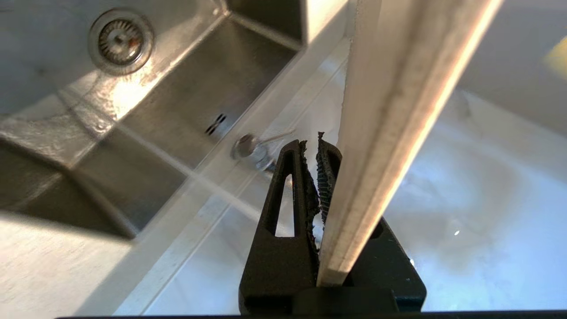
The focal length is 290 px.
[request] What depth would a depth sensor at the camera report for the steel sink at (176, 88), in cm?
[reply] roughly 56.9 centimeters
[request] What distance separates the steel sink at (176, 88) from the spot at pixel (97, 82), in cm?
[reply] roughly 13.5 centimeters
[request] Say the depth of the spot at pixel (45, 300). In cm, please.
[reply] roughly 37.2 centimeters
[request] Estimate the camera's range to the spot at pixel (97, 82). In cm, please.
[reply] roughly 48.2 centimeters
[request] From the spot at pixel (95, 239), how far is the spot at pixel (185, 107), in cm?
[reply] roughly 27.7 centimeters
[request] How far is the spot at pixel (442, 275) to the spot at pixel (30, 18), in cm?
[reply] roughly 74.2 centimeters
